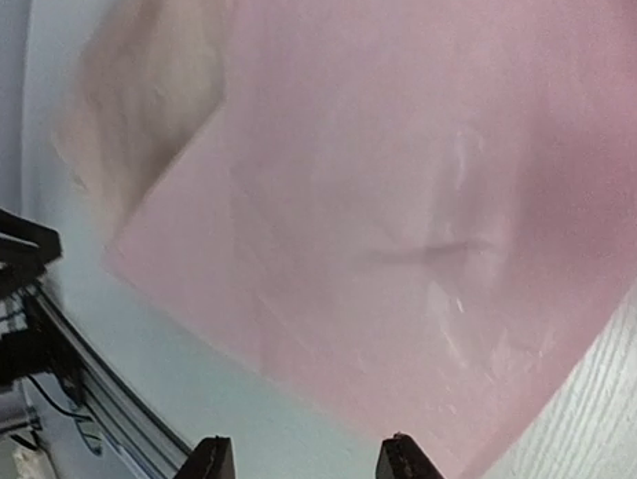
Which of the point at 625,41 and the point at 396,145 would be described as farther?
the point at 396,145

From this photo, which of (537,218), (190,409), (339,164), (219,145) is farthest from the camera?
(190,409)

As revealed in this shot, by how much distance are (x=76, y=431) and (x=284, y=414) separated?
1.479ft

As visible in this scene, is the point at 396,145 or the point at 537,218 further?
the point at 396,145

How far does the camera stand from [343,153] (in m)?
0.221

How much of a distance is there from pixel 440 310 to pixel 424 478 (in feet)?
0.421

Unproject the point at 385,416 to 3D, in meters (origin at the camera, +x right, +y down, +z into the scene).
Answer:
(0.034, 0.089, 0.227)

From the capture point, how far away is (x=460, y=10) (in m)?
0.171

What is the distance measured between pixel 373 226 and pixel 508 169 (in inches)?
2.72

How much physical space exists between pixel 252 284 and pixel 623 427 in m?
0.209

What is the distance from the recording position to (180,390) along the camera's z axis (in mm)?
360

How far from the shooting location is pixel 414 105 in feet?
0.632

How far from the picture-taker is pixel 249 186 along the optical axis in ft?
0.875

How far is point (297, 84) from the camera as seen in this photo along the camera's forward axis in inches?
9.14

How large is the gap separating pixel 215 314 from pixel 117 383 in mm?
213

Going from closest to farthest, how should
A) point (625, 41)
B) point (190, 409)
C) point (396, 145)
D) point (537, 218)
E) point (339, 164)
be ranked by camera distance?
point (625, 41), point (537, 218), point (396, 145), point (339, 164), point (190, 409)

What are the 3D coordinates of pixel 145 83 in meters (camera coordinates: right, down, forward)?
(-0.131, -0.117, 0.329)

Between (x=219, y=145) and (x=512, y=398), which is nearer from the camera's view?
(x=512, y=398)

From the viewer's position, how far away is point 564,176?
6.18 inches

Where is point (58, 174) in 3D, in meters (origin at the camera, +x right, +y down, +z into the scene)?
(-0.296, -0.072, 0.481)

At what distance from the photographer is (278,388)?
27.7 centimetres

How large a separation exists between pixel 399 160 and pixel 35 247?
0.204 meters

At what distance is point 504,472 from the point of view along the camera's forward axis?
0.188m
